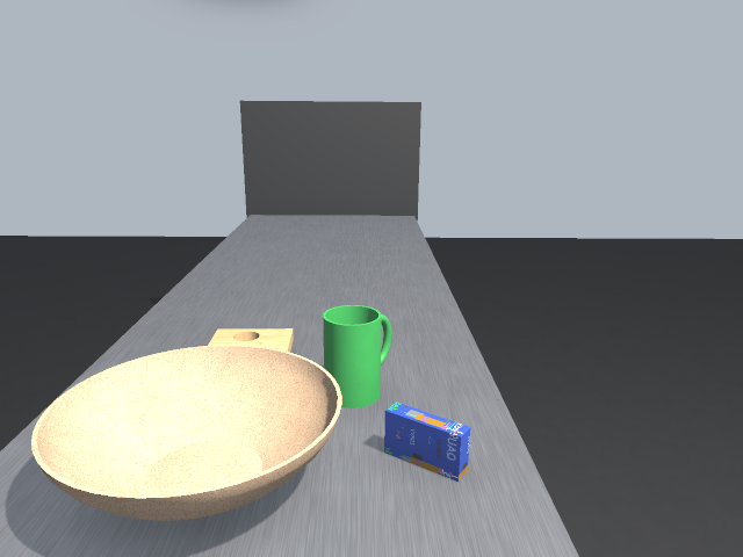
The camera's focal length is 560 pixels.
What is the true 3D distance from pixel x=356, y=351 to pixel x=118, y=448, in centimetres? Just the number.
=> 25
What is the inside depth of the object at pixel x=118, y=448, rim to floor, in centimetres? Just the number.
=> 7
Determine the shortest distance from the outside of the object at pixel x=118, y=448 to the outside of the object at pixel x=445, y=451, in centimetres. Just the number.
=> 5
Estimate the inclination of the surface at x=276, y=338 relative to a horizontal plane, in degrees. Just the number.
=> 0
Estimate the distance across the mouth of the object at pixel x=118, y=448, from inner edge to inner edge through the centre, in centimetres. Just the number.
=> 24
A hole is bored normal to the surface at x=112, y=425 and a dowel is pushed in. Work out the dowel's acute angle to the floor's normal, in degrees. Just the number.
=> 43
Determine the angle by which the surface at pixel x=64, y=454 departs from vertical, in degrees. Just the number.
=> 40
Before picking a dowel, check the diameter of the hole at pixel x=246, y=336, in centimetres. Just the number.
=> 4
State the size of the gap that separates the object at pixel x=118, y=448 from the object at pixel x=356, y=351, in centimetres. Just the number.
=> 4
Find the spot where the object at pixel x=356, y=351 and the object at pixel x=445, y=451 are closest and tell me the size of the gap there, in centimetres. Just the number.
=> 8
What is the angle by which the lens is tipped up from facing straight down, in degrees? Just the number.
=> 73
